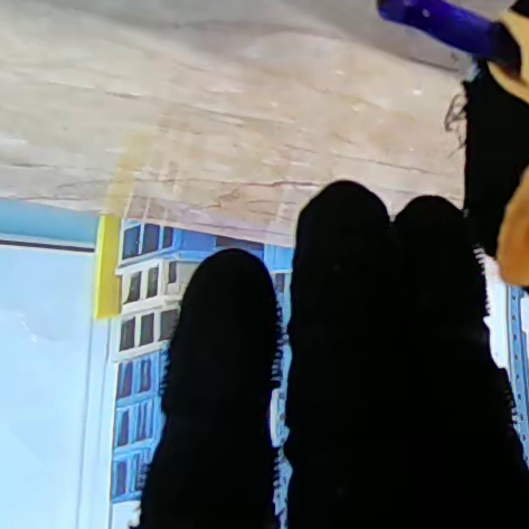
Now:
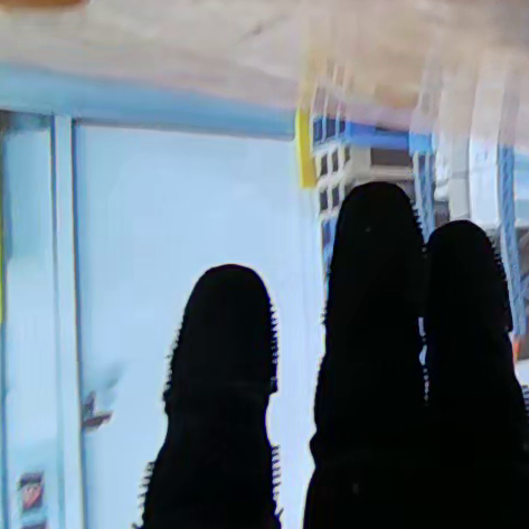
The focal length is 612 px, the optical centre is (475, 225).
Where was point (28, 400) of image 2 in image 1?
out of view
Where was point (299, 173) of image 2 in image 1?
[95, 300]
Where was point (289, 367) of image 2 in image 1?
out of view
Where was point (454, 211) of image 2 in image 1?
hidden
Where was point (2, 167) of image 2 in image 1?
out of view
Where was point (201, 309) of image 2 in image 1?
on the gripper
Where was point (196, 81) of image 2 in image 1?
out of view
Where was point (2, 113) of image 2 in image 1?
out of view
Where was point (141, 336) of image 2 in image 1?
out of view
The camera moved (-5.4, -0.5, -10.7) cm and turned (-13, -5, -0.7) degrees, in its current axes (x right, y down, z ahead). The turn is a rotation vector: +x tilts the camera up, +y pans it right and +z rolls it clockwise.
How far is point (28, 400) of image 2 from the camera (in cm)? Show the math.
Same point in image 1: out of view, so can't triangulate
Depth by eye ≈ 38.7 cm
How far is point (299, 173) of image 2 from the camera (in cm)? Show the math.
Same point in image 1: (95, 300)
Lens distortion: small
Without the rotation = (95, 300) rotated by (13, 5, 0.7) degrees = (166, 156)
Parallax in x = 166 - 299 = -133 px
Pixels from centre = 166 - 475 = -309 px
Depth = (focal length · move right - pixels from centre · move ahead) / parallax = (612 · (-5.4) - (-309) · (-10.7)) / (-133) = (-3304.8 - 3306.3) / (-133) = -6611.1 / (-133) = 49.7 cm
